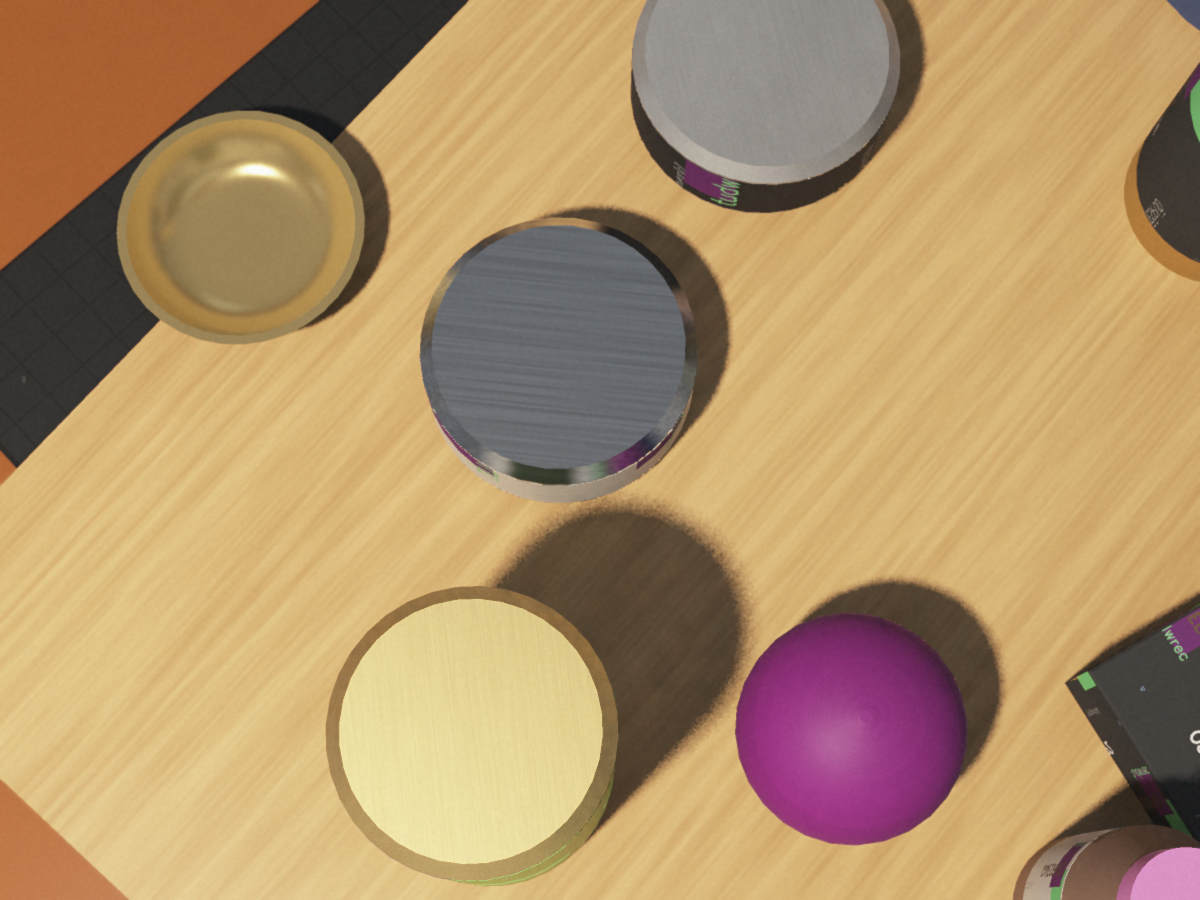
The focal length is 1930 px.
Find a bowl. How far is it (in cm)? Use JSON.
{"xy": [240, 227], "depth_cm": 62.6}
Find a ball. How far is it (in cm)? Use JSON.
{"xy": [851, 729], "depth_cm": 52.7}
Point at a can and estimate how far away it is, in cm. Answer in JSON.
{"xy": [474, 736], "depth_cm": 48.3}
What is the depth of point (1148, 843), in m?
0.50
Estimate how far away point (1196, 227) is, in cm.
59.3
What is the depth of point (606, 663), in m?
0.60
